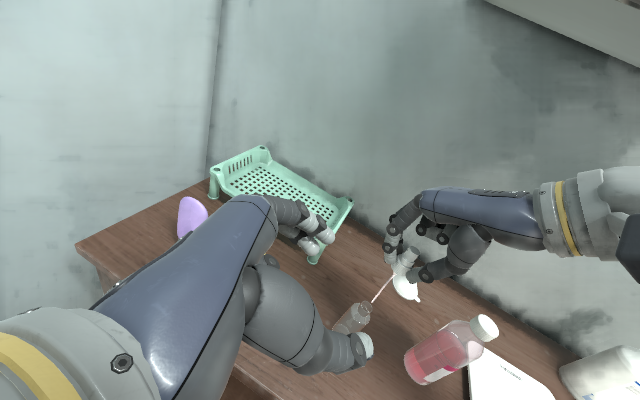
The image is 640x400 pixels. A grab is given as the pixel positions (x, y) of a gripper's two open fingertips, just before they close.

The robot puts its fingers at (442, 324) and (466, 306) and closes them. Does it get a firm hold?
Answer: No

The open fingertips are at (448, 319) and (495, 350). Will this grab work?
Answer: Yes

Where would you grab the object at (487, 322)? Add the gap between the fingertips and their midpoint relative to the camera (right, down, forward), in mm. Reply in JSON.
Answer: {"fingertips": [[457, 317], [486, 354]], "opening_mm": 50, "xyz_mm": [206, 183, 339]}

